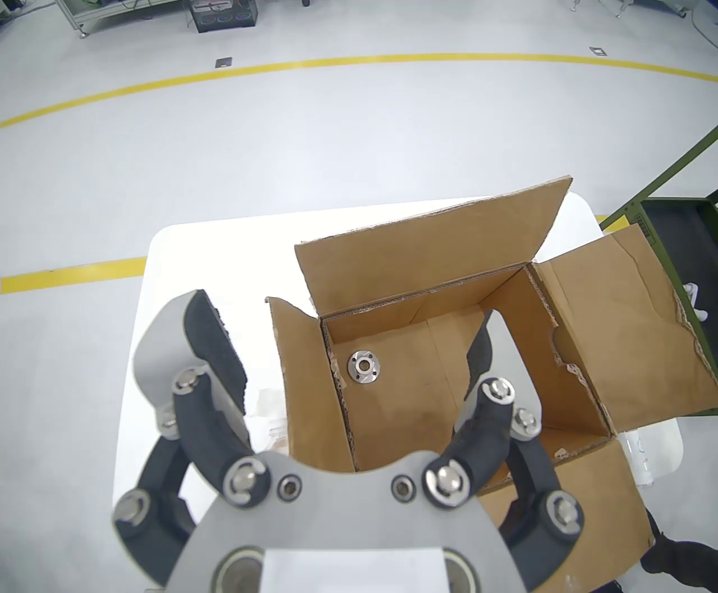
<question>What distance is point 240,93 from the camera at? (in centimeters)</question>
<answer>165.9 cm</answer>
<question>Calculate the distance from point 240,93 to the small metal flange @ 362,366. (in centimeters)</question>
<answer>200.5 cm</answer>
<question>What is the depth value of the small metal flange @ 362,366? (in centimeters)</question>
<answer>47.4 cm</answer>
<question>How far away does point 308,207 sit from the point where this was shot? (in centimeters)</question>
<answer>134.9 cm</answer>
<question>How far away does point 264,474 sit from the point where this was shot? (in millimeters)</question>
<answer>60 mm</answer>
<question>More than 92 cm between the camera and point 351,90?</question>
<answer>Yes</answer>
